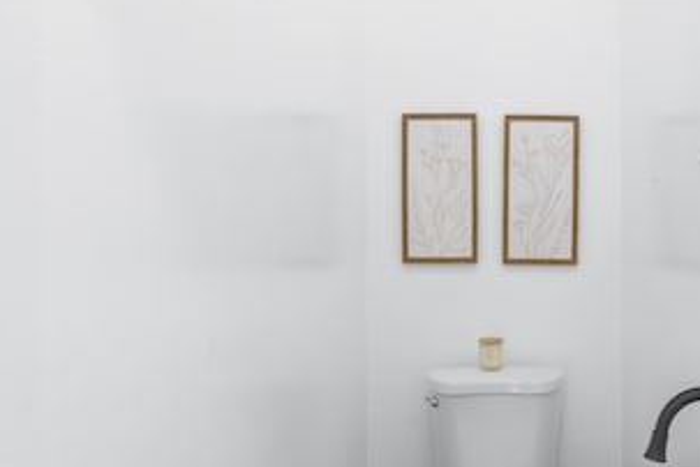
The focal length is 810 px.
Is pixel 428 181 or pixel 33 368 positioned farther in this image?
pixel 428 181

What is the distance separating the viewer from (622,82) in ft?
7.79

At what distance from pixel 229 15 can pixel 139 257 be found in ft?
1.59

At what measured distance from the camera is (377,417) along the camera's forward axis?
2524mm

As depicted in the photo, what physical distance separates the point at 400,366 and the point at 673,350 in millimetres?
944

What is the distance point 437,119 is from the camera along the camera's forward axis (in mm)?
2485

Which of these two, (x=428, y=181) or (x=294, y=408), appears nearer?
(x=294, y=408)

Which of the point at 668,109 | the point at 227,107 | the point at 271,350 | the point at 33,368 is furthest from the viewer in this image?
the point at 668,109

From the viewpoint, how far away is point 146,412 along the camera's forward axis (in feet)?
3.29

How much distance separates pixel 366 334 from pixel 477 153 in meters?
0.65

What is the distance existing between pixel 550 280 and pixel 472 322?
10.8 inches

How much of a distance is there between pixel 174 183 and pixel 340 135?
1.10m

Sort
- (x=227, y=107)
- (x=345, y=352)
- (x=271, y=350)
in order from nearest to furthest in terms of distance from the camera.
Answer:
(x=227, y=107) → (x=271, y=350) → (x=345, y=352)

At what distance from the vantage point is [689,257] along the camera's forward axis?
5.45ft

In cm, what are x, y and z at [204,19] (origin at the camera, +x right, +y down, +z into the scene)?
(-19, -30, 119)

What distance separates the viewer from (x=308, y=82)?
181 centimetres

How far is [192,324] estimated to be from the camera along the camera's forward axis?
3.77ft

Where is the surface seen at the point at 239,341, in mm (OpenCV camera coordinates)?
(-170, 172, 1342)

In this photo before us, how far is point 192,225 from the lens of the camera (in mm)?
1147

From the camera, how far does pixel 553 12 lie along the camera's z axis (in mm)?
2442

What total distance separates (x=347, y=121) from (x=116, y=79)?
53.1 inches

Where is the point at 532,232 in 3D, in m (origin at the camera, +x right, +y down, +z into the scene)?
(0.56, 0.00, 2.43)

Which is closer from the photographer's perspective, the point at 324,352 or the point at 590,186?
the point at 324,352
